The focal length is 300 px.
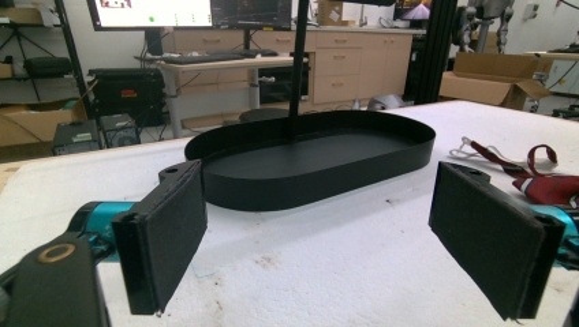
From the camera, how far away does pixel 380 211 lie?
0.842 ft

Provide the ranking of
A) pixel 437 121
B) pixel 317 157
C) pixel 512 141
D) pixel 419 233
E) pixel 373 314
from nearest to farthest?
pixel 373 314 < pixel 419 233 < pixel 317 157 < pixel 512 141 < pixel 437 121

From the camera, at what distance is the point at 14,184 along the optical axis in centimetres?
29.0

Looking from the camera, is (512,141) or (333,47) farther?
(333,47)

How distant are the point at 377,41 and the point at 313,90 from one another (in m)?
0.697

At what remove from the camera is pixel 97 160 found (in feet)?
1.158

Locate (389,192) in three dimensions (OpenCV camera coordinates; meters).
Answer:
(0.099, 0.029, 0.292)

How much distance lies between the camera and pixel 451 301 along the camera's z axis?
16.5 centimetres

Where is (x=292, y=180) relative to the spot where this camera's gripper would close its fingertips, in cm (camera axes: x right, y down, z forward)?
(-0.7, 0.6, 12.9)

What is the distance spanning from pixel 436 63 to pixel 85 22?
271.4 centimetres

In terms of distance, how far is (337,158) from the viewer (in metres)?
0.359

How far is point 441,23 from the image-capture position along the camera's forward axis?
53.22 inches

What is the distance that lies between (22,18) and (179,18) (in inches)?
77.72

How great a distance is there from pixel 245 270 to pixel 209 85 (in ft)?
4.923

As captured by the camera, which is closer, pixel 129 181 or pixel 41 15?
pixel 129 181

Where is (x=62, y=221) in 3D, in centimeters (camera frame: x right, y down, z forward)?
(-17.9, 4.5, 23.2)

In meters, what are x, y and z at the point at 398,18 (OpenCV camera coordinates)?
(1.059, -1.425, 2.880)

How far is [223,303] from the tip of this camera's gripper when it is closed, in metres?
0.096

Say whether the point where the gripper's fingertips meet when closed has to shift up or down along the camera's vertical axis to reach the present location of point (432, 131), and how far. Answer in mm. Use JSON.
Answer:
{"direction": "up", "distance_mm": 48}

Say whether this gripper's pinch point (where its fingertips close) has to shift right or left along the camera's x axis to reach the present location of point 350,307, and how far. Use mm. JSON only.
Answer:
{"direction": "right", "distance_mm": 24}

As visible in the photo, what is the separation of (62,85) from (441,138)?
3.051 meters

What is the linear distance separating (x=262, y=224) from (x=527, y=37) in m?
3.879

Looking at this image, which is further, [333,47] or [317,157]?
[333,47]

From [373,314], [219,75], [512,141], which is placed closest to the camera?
[373,314]

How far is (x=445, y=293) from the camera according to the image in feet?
0.560

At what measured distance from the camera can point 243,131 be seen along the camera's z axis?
1.198ft

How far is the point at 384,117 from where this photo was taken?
1.399 ft
